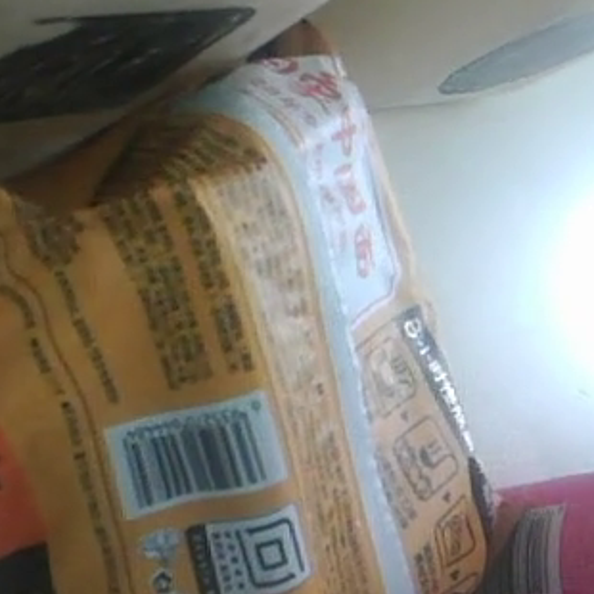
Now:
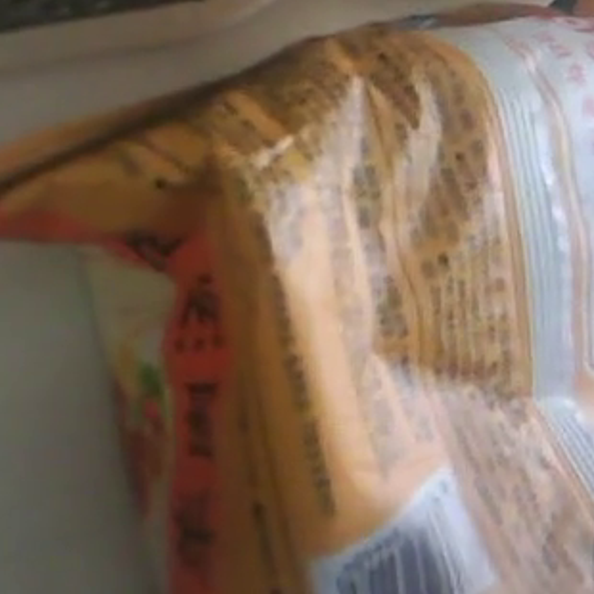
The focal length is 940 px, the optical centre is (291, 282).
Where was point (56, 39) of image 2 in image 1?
[21, 131]
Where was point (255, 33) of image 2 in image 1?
hidden
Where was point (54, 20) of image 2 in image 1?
[25, 118]
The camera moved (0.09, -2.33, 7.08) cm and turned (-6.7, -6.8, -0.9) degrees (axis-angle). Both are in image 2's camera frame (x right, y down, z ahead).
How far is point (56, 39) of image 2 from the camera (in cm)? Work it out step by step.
Same point in image 1: (21, 131)
Lens distortion: small
With the camera's turn undone = (21, 131) rotated by (6.7, 6.8, 0.9) degrees = (136, 18)
Shift in x = 136 - 56 = 80 px
Pixels from centre = 136 - 291 = -155 px
Depth = (focal length · move right - pixels from centre · move ahead) / shift = (940 · 0.09 - (-155) · 7.08) / 80 = (84.6 - (-1097.4)) / 80 = 1182 / 80 = 14.8 cm
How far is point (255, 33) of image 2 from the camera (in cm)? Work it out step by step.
Same point in image 1: hidden, so can't triangulate
Estimated depth ≈ 18.7 cm
